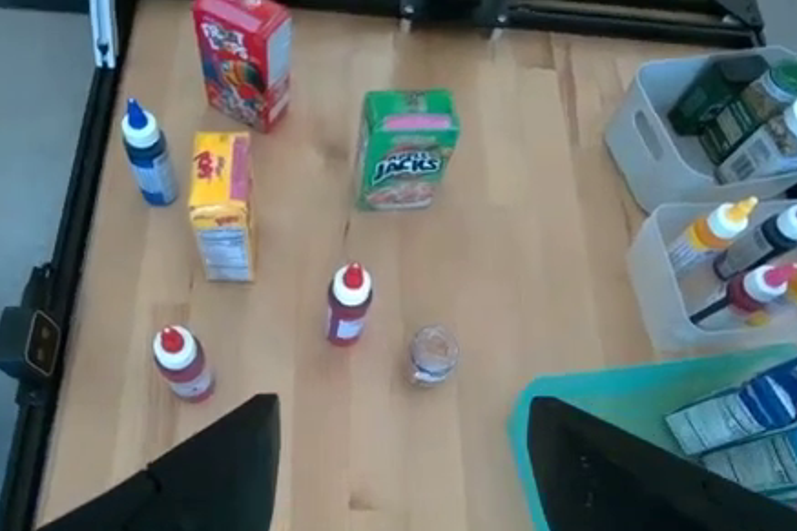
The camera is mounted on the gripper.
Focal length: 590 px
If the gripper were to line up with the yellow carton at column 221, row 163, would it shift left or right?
left
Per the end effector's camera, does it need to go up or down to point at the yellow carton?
up
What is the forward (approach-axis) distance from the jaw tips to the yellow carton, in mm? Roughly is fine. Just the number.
346
